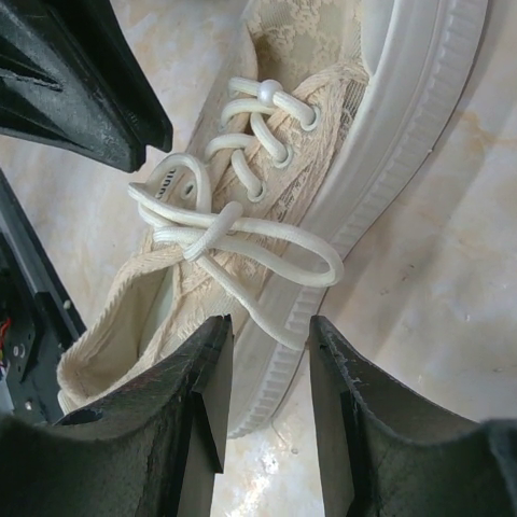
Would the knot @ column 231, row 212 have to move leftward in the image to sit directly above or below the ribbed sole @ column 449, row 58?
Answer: no
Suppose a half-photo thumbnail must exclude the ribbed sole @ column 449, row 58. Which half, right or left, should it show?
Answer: left
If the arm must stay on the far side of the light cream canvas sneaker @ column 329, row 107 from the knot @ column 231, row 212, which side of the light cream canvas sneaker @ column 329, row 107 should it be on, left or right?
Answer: right
